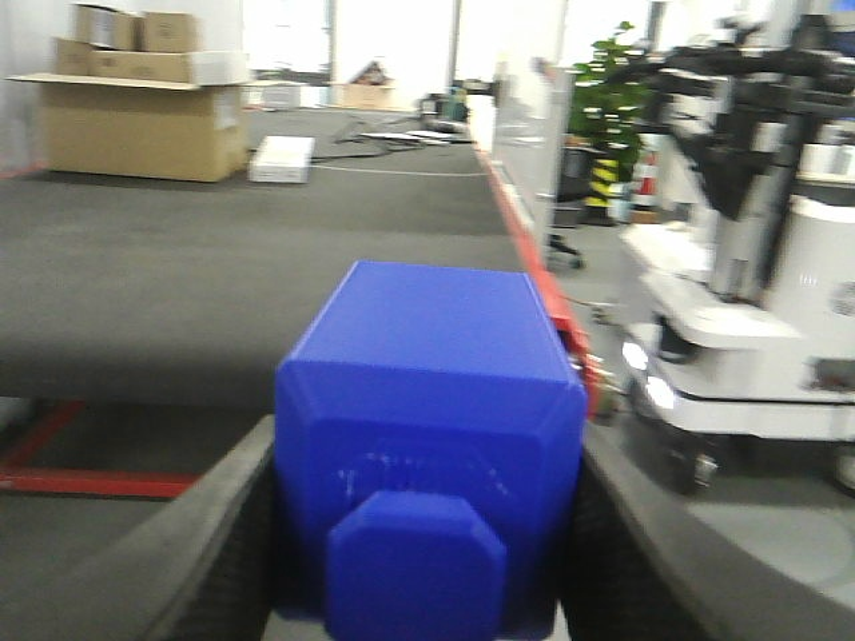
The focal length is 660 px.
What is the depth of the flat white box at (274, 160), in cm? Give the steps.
Real size ≈ 16.0 cm
Endpoints: (251, 160), (310, 160)
Size in the image = 310 − 251 = 59 px
Distance from the camera = focal length × real size ÷ size in the image = 660 × 16.0 ÷ 59 = 179.0 cm
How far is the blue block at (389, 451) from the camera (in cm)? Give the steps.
Real size ≈ 4.6 cm
Endpoints: (274, 449), (580, 455)
Size in the image = √((580 − 274)² + (455 − 449)²) = 306 px
Distance from the camera = focal length × real size ÷ size in the image = 660 × 4.6 ÷ 306 = 9.9 cm
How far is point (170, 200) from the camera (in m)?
1.51
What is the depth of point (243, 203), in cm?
153.9
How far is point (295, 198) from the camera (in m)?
1.62
